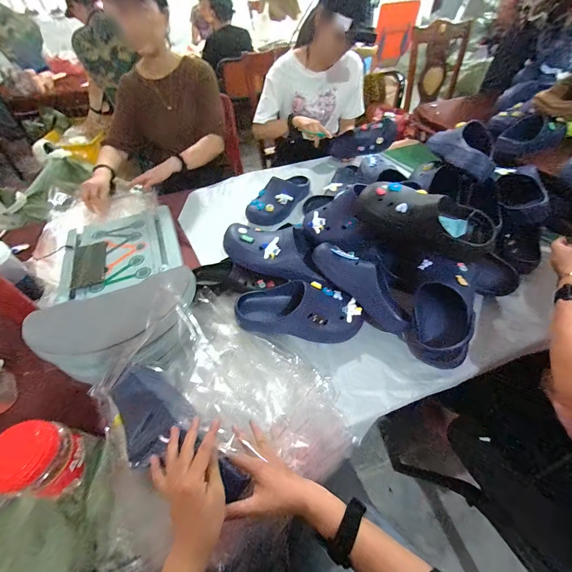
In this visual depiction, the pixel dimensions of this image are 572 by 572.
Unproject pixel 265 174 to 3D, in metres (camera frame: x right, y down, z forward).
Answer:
(-0.079, -0.430, 1.061)

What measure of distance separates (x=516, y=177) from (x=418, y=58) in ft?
4.263

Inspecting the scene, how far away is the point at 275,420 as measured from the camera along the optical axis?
0.496m

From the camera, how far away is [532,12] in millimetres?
1039

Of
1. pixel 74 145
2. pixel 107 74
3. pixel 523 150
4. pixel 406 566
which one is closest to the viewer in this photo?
pixel 406 566

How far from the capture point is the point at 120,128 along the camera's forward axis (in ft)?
3.530

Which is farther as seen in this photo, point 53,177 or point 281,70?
point 53,177

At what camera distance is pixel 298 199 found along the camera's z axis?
0.898 m

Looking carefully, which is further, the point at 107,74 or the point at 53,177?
the point at 107,74

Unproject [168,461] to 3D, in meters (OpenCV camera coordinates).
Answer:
(-0.160, 0.239, 0.375)

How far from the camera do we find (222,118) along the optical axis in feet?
3.801

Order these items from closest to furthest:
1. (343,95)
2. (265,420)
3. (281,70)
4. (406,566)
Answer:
(406,566) < (265,420) < (281,70) < (343,95)

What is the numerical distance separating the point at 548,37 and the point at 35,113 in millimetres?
2968

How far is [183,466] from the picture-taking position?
36.0 centimetres

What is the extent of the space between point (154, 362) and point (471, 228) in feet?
2.297

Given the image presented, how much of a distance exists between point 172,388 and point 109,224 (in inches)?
22.80

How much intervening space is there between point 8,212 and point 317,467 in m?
1.328

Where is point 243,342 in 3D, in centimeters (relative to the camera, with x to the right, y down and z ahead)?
(-9.0, 12.0, 58.4)

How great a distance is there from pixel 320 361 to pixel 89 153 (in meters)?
2.279

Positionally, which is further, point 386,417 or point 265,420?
point 386,417

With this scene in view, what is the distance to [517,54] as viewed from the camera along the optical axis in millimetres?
1114

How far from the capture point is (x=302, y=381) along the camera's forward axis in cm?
52.3

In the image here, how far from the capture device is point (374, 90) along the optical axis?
143.3 cm
